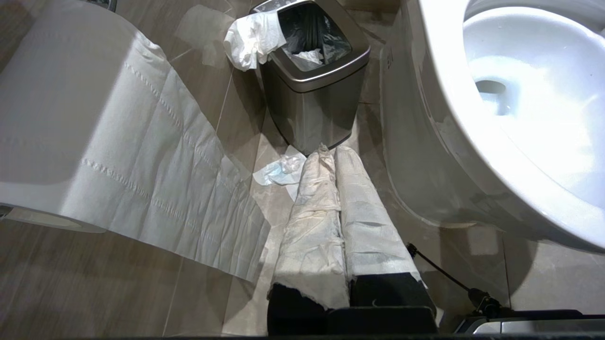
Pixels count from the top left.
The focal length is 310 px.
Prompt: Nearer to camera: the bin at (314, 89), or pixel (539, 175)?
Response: Pixel (539, 175).

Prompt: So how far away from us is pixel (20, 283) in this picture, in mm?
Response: Around 215 mm.

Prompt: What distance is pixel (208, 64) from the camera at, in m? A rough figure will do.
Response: Around 0.49 m.

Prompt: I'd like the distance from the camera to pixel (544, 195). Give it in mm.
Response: Around 317 mm.

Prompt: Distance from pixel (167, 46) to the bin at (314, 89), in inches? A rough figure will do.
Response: Around 11 in.

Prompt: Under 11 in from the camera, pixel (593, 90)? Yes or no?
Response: No.

